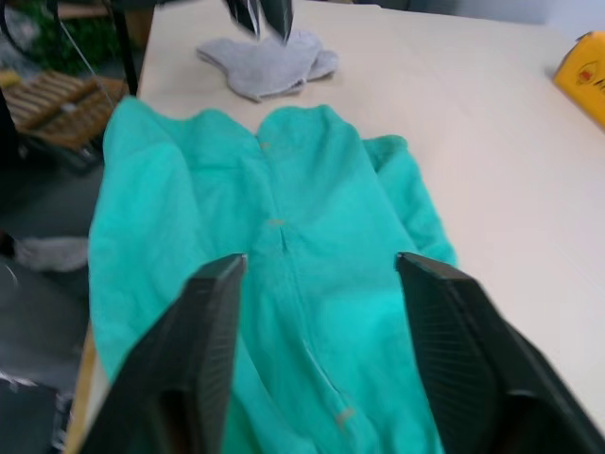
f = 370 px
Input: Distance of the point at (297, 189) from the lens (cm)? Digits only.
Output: 27.9
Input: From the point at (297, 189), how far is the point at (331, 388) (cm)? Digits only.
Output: 14.9
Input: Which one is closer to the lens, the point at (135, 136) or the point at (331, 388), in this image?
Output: point at (331, 388)
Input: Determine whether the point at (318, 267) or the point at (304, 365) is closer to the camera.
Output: point at (304, 365)
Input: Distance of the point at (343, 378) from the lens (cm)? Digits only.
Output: 18.3
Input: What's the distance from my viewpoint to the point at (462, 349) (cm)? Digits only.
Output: 6.7
